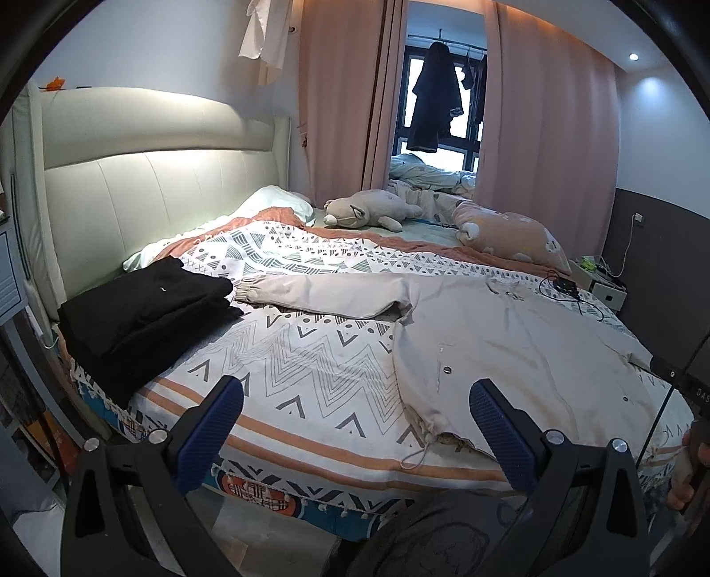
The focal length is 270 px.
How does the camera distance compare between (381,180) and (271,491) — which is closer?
(271,491)

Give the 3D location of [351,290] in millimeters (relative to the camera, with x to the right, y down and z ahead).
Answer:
(-4, -29, 696)

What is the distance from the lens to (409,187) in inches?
68.53

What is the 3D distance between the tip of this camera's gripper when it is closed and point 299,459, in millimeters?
208

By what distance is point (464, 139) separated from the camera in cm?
212.8

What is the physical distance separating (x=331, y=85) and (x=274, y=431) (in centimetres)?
187.4

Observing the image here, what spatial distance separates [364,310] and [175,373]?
16.00 inches

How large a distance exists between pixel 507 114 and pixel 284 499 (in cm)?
215.3

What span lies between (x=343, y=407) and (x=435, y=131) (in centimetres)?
210.8

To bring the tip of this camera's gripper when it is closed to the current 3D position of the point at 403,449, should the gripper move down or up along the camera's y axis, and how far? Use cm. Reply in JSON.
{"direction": "down", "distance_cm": 14.5}

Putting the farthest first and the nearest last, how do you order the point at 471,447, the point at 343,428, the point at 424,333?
1. the point at 424,333
2. the point at 343,428
3. the point at 471,447

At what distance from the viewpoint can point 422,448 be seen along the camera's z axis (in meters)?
0.295

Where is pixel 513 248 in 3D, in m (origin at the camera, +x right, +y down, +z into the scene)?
(0.772, -0.254, 1.143)

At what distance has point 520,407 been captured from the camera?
13.88 inches

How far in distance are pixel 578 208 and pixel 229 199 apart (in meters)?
2.289

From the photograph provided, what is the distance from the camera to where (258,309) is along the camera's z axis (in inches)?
22.49

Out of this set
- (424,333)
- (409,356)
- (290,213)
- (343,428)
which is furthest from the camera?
(290,213)

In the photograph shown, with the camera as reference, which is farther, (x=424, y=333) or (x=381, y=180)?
(x=381, y=180)

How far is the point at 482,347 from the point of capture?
20.10 inches

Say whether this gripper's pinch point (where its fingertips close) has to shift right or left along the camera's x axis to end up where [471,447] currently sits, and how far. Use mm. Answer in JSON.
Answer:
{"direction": "right", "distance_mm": 141}

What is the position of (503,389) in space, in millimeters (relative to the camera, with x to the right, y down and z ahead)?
(253, 148, 395)

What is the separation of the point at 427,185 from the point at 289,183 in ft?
3.168

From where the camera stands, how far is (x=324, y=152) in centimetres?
160.8

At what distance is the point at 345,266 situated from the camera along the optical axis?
0.854 m

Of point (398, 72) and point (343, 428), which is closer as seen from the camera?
point (343, 428)

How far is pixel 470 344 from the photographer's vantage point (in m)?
0.519

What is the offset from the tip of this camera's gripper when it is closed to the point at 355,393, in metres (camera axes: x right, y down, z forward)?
(0.004, 0.100, 0.256)
